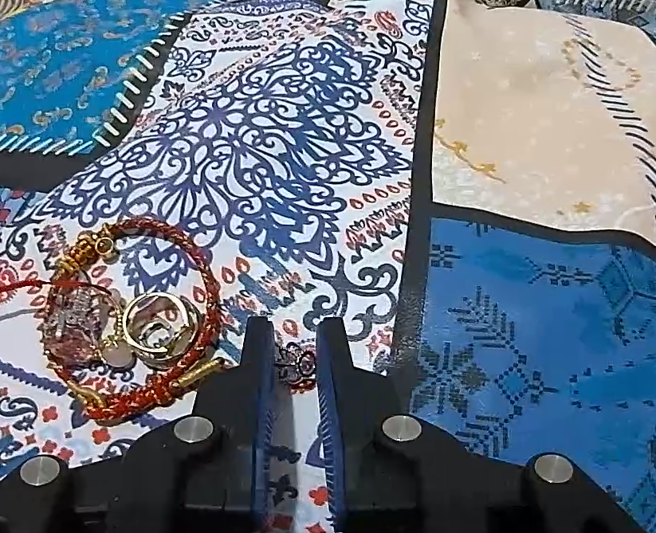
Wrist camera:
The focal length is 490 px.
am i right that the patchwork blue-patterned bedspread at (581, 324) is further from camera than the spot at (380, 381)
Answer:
Yes.
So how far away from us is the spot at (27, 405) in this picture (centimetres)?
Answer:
About 11.5 centimetres.
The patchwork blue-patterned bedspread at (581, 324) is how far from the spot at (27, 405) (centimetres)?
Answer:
About 15.9 centimetres.
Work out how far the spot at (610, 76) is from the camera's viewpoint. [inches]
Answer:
About 9.2 inches.
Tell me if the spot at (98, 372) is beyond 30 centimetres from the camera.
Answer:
No.
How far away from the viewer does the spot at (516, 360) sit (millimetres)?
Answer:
About 123 millimetres.
